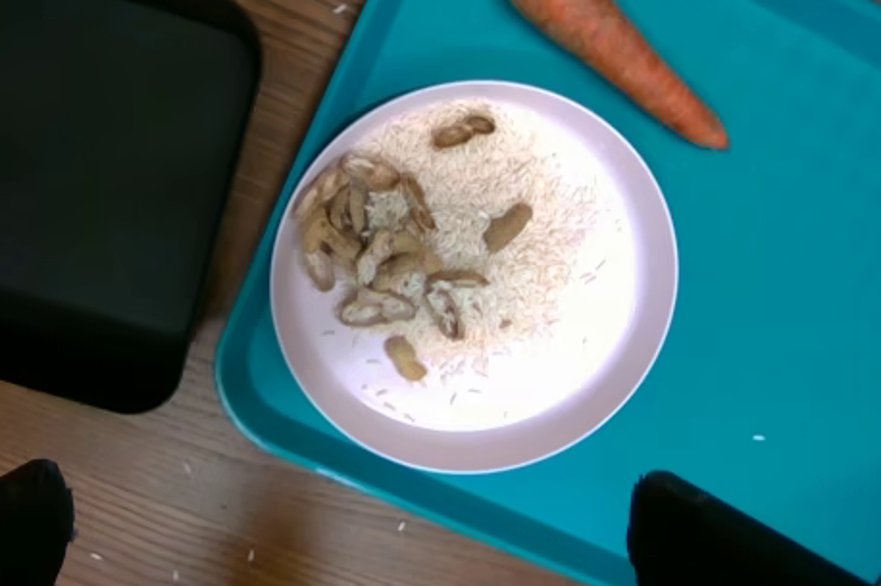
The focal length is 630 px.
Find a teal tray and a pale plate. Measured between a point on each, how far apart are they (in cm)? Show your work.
Teal tray: pixel (814, 356), depth ~ 31.3 cm
Pale plate: pixel (562, 394), depth ~ 31.3 cm
Difference in the image plane ~ 13.0 cm
Depth difference = 31.3 - 31.3 = 0.0 cm
Total distance = sqrt(difference in the image plane**2 + depth difference**2) = sqrt(13.0**2 + 0.0**2) = 13.0 cm
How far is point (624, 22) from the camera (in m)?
0.257
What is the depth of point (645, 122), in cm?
28.7
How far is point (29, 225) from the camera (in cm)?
30.0
